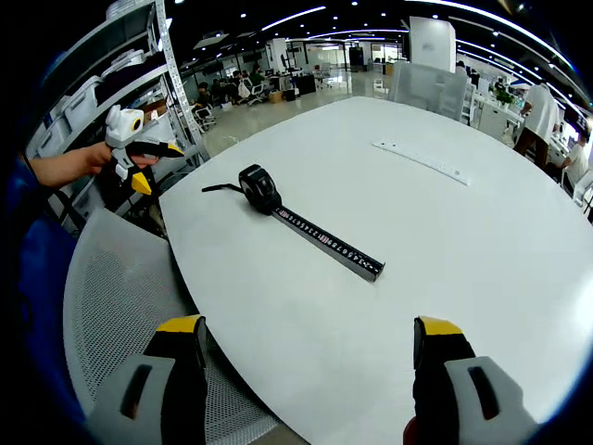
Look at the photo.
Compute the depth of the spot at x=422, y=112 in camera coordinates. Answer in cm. Approximately 71.0 centimetres.
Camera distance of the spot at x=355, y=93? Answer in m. Approximately 3.823 metres.
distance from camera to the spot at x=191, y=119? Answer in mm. Approximately 844 millimetres.
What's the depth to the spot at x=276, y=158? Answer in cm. Approximately 52.8 centimetres.
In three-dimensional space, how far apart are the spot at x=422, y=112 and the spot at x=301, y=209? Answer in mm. Approximately 850 millimetres.
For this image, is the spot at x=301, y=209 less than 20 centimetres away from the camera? No.
